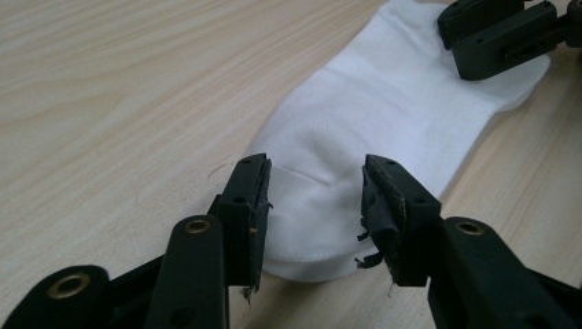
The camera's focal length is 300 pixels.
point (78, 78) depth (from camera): 5.4 inches
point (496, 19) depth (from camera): 6.3 inches
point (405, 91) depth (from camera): 6.1 inches
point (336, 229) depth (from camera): 3.8 inches
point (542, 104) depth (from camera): 6.8 inches
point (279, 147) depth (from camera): 4.4 inches
